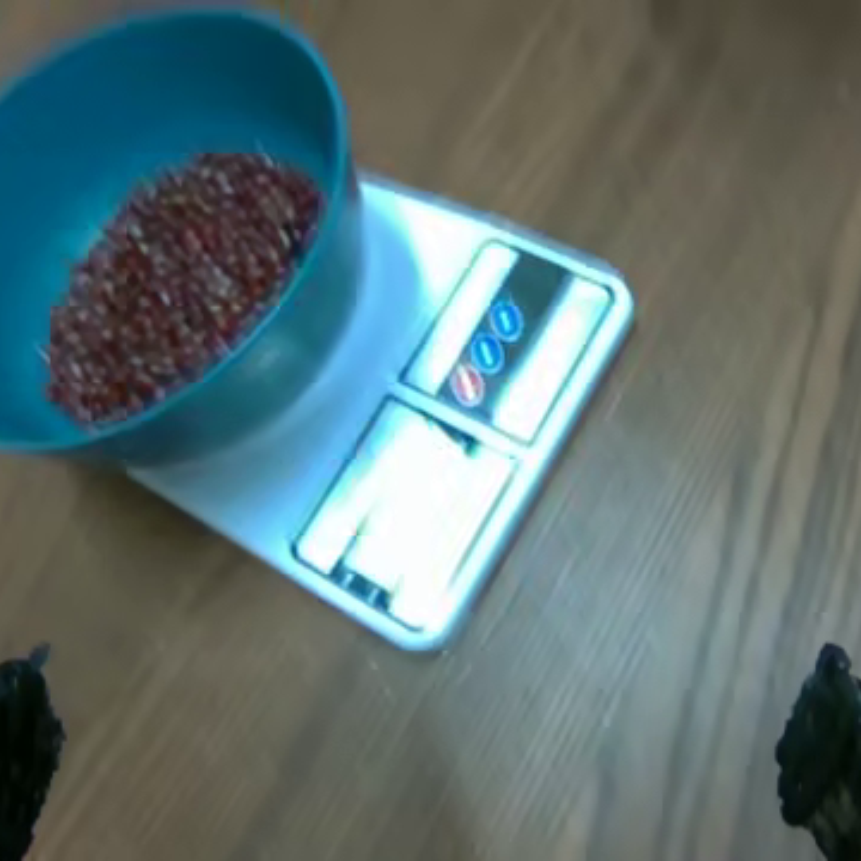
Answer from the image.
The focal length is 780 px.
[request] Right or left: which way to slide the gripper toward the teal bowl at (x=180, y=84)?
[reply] Hmm, left.
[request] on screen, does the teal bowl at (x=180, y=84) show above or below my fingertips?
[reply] In the shot, the teal bowl at (x=180, y=84) is above the fingertips.
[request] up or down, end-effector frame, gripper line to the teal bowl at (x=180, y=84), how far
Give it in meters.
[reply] 0.062 m up.
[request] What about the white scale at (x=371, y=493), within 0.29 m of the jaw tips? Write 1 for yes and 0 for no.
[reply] 1
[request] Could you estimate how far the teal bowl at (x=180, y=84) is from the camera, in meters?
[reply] Close to 0.291 m.
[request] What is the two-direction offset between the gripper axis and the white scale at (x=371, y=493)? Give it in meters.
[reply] You'd move 0.022 m left and 0.066 m down.
